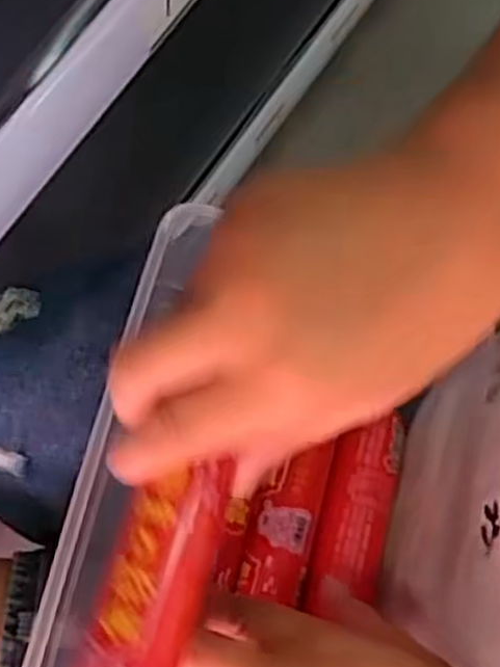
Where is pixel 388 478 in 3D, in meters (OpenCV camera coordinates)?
(0.065, 0.070, 0.412)

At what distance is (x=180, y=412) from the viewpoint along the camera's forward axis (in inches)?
10.32

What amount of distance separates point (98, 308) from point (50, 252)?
3.28 inches

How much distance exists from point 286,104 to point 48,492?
56.1 cm

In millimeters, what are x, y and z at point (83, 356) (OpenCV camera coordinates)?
(-88, 13, 431)

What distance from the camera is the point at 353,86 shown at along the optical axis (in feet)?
3.738

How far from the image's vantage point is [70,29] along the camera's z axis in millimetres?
477

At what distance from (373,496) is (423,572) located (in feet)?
0.136

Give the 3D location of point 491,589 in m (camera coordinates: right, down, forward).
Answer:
(0.084, 0.091, 0.307)

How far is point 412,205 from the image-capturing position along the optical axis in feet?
0.847

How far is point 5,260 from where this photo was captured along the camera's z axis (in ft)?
1.610

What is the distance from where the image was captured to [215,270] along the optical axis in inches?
9.93

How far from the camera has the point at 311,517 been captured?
0.394 meters

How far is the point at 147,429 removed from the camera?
0.269 metres

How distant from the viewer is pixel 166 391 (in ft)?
0.858
